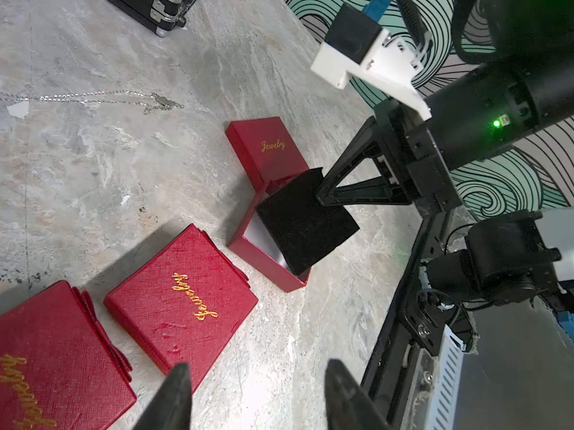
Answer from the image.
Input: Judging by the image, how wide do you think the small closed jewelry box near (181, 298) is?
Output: 8.9 centimetres
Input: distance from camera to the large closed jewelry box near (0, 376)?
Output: 15.5 centimetres
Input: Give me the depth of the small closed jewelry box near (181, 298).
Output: 22.0 centimetres
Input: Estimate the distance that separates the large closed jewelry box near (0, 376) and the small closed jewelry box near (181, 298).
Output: 10.3 centimetres
